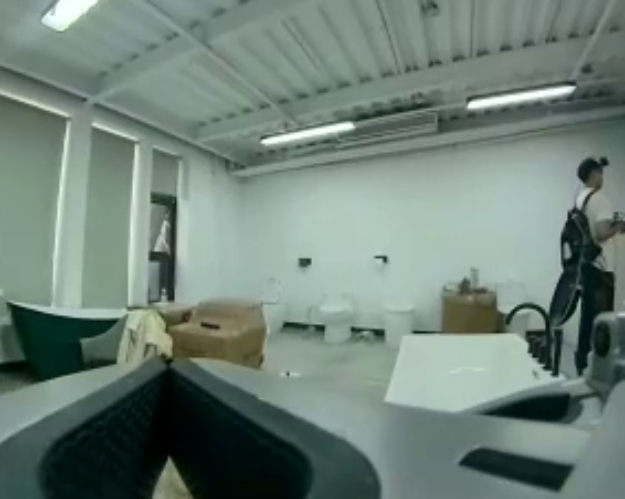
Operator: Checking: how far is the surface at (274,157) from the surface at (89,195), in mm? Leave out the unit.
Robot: 3108
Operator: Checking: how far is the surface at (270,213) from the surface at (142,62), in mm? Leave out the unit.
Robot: 3381
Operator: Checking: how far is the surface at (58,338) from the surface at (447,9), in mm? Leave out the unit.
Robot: 3918
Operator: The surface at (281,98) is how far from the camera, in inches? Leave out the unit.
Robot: 145.5
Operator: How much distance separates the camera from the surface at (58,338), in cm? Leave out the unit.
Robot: 190.0
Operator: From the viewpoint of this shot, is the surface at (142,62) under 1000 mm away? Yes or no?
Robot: no
